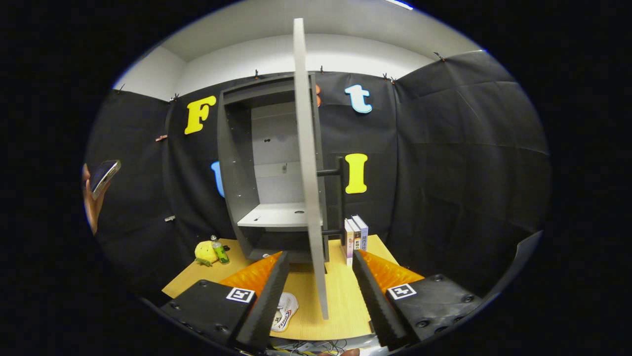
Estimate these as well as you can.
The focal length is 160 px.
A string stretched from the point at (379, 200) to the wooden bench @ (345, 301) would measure 82 cm.
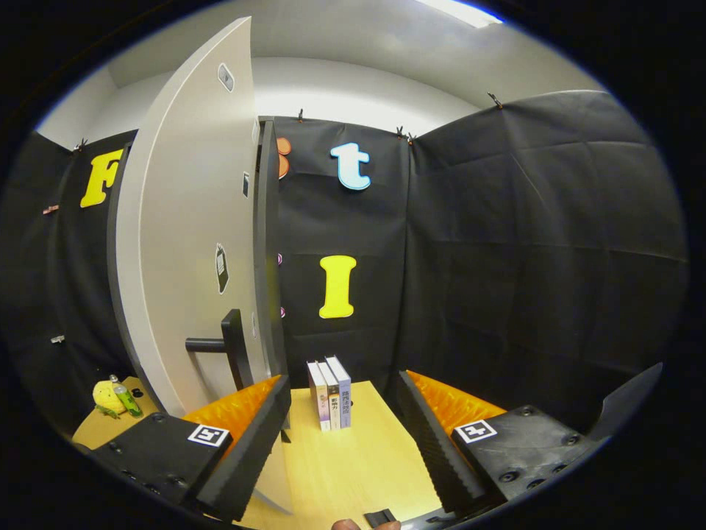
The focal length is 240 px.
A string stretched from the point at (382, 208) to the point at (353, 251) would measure 25 cm.
